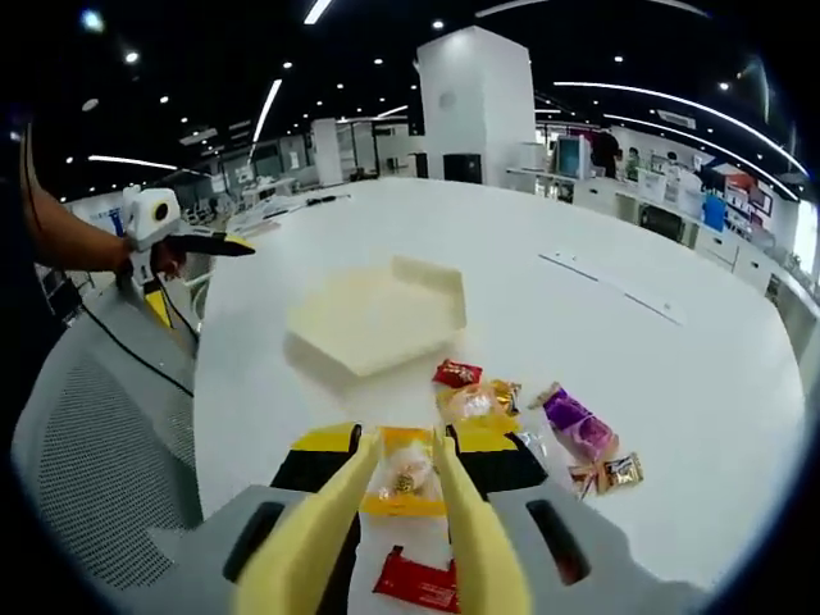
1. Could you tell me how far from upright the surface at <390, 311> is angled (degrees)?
88°
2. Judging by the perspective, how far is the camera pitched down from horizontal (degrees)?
33°
